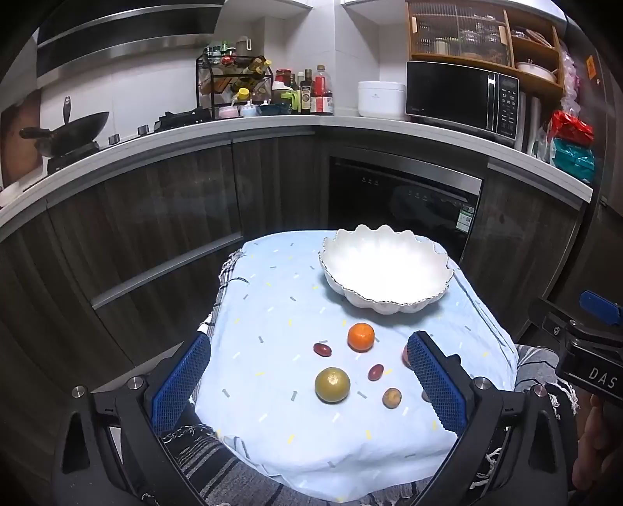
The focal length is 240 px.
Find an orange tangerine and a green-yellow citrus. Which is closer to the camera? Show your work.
Orange tangerine: at (361, 337), depth ≈ 35.1 cm
Green-yellow citrus: at (332, 385), depth ≈ 27.3 cm
Compare the depths: 27.3 < 35.1
Closer to the camera: green-yellow citrus
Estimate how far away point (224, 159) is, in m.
0.65
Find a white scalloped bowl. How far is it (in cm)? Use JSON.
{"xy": [385, 268], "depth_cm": 54.1}
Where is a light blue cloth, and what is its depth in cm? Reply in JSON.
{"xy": [280, 311], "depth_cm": 43.6}
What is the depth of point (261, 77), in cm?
89.7
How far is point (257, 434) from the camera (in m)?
0.24
